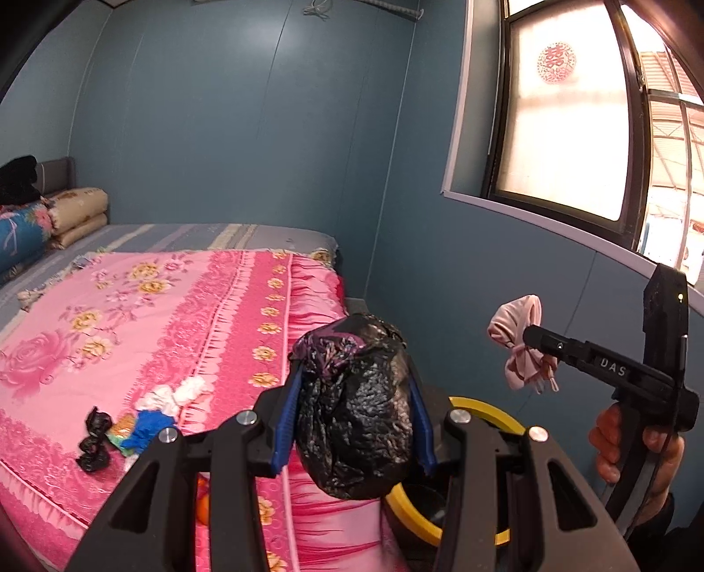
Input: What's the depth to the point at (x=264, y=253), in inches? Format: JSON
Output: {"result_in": 38.8}
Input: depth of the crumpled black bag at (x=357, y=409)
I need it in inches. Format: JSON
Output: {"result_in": 3.4}
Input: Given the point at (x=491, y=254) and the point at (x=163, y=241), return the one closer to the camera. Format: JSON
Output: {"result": "point at (x=491, y=254)"}
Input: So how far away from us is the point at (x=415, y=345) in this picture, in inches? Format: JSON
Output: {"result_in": 43.0}
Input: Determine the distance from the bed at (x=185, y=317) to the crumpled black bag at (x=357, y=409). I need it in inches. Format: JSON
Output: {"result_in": 26.8}
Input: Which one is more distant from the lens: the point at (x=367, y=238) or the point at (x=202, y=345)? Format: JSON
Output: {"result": "point at (x=367, y=238)"}
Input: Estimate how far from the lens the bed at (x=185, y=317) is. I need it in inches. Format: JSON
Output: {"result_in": 23.9}
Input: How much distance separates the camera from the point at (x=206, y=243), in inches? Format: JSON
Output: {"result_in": 48.1}
